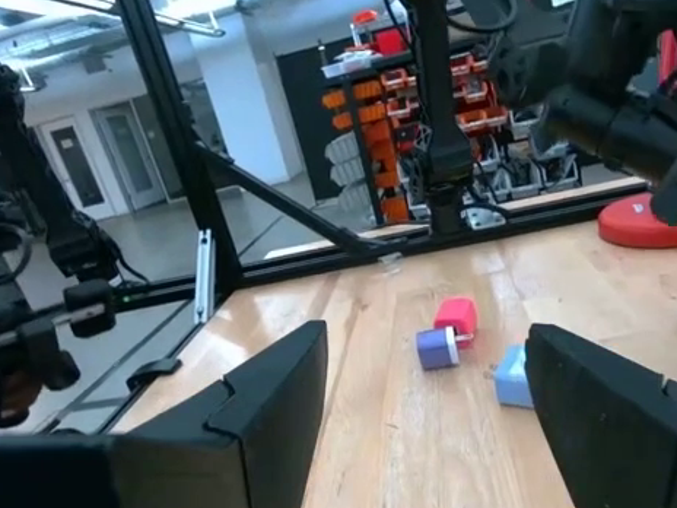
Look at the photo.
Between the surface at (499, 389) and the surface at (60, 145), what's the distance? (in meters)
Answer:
I'd say 5.412 meters.
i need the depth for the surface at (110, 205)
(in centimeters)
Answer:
Looks like 493.2 centimeters.
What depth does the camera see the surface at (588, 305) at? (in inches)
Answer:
The surface at (588, 305) sits about 17.4 inches away.
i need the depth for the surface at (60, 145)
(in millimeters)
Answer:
I'd estimate 4816 millimeters.
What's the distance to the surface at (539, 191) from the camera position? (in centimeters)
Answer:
The surface at (539, 191) sits about 212.7 centimeters away.
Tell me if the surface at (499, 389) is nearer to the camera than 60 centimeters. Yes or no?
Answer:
yes
